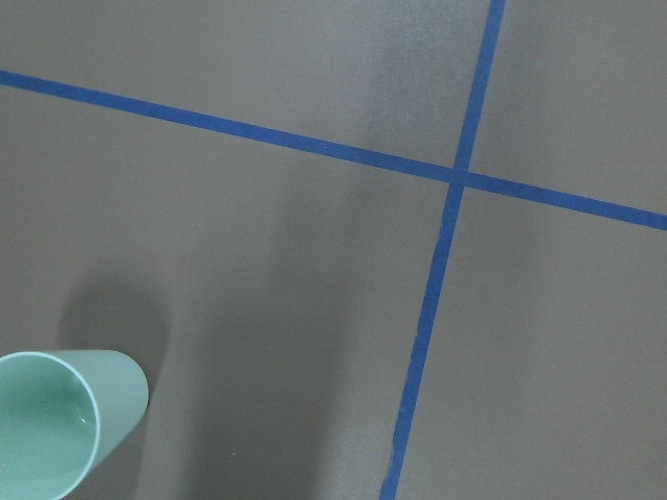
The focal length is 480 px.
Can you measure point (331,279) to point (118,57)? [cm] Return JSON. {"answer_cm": 21.9}
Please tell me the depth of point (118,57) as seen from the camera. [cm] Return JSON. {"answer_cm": 34.1}
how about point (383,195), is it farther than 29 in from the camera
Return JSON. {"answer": false}
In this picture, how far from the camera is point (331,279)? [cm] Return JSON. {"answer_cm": 32.5}
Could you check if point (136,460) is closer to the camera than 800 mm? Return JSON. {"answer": true}
